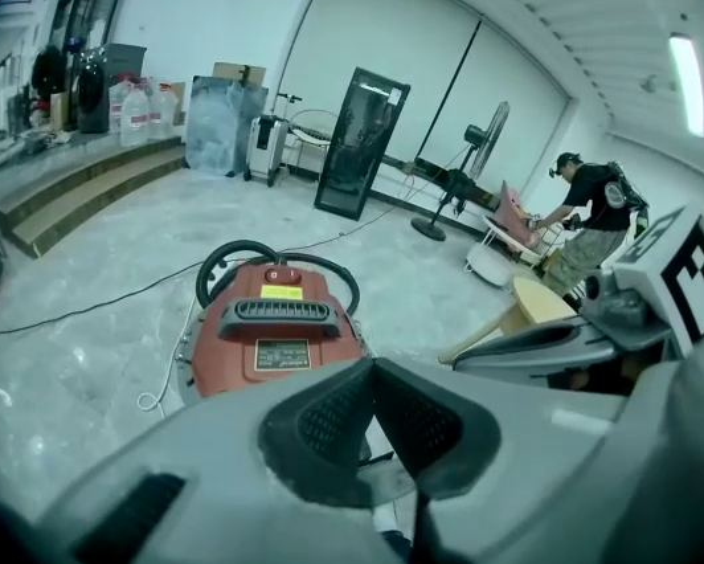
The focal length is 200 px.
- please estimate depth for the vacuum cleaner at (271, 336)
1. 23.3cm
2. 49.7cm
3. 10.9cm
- 1.
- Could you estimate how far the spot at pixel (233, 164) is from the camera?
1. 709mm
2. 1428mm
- 2.
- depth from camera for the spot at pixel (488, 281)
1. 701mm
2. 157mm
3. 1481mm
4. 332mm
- 3.
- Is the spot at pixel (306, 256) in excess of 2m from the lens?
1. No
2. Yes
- 1.
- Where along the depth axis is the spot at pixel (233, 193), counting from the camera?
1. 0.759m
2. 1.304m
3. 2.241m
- 2.
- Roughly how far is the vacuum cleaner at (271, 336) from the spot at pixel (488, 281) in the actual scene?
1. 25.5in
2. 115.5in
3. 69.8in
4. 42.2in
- 3.
